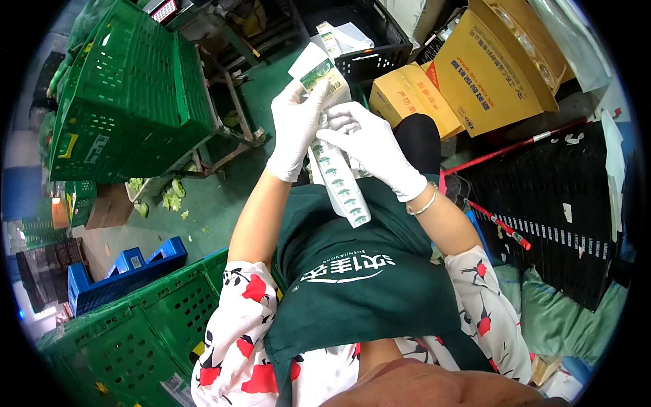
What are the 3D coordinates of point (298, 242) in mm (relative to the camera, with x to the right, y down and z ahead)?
(-60, 104, 536)

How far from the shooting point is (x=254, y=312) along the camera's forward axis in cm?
22.3

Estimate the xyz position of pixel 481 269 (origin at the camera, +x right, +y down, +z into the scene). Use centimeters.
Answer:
(25.5, 10.7, 24.7)

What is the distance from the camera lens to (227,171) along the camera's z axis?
1.236 meters

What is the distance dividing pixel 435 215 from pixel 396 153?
0.113 meters

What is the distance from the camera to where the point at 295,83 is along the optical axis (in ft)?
0.805

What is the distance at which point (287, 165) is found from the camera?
0.281m

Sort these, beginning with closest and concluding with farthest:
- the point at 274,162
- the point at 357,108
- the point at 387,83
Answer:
the point at 357,108 → the point at 274,162 → the point at 387,83

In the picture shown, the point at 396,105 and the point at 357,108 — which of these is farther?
the point at 396,105

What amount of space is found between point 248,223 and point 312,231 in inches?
9.88

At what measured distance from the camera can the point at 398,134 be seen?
51.5 cm

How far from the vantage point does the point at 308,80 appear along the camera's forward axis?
24.9cm

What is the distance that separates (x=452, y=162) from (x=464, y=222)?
0.904 meters

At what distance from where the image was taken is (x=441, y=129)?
0.682 m

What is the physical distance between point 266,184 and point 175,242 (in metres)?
1.468

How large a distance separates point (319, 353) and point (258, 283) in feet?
0.471

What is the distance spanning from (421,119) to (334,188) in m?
0.339

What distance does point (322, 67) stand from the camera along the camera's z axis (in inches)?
9.68

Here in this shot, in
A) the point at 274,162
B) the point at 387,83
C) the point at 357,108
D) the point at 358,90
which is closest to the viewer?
the point at 357,108

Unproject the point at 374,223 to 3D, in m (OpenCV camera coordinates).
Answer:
(0.119, 0.048, 0.456)

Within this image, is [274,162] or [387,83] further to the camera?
[387,83]

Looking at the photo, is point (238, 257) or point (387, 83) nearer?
point (238, 257)

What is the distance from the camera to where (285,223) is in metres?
0.571
